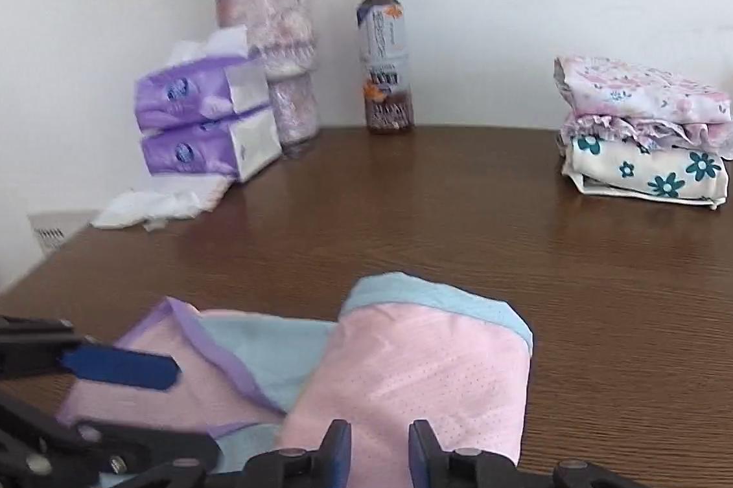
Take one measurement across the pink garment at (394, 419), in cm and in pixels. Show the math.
Real span ≈ 9.3 cm
Edge pixels: (302, 391), (517, 457)
Span in pixels = √((517 - 302)² + (457 - 391)²) = 225 px
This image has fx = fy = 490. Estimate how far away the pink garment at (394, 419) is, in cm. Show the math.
Depth = focal length · real span / span in pixels = 490 · 9.3 / 225 = 20.3 cm
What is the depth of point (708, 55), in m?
0.460
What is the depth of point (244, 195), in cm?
49.0
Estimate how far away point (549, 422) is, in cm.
22.0
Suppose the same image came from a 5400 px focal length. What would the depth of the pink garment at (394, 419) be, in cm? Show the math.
Depth = focal length · real span / span in pixels = 5400 · 9.3 / 225 = 223.2 cm
